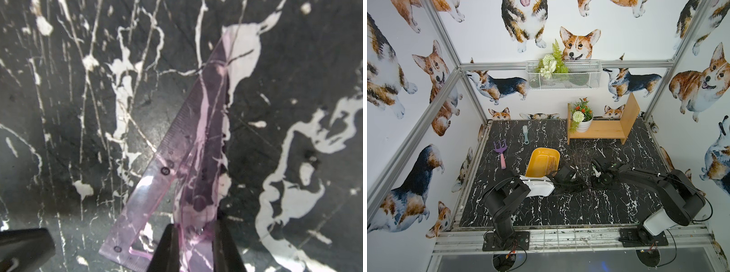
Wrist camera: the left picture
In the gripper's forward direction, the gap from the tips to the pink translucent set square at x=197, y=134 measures 0.7 centimetres.
